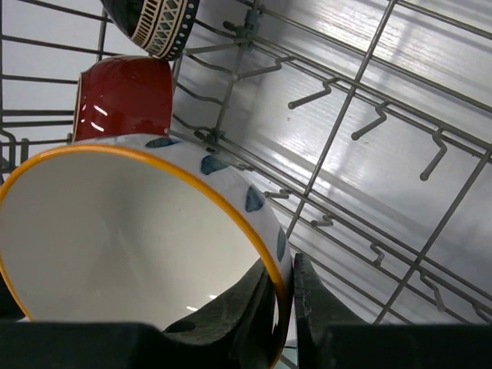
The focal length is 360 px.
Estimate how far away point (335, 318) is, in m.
0.08
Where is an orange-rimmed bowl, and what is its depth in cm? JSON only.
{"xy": [136, 236], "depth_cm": 16.7}
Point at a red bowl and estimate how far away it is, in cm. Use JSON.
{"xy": [122, 95], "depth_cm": 27.7}
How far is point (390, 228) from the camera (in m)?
0.32
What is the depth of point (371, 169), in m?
0.31
